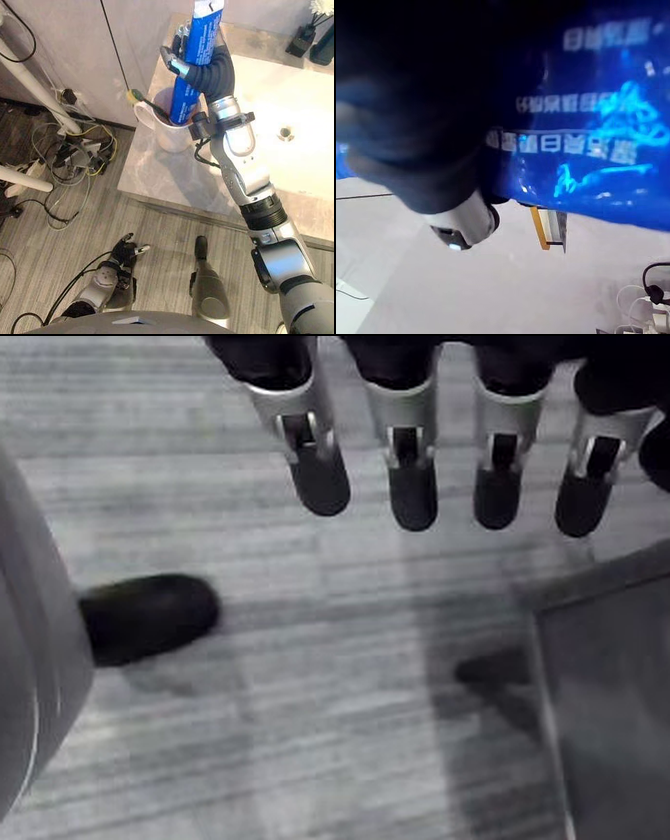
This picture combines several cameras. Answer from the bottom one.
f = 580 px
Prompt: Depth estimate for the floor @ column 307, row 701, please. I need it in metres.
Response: about 0.62m

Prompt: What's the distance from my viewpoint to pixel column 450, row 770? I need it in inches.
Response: about 25in

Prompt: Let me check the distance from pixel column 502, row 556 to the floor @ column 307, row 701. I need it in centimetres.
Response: about 29cm

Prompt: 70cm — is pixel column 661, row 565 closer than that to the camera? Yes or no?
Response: yes

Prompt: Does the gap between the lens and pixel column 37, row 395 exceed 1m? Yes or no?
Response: no

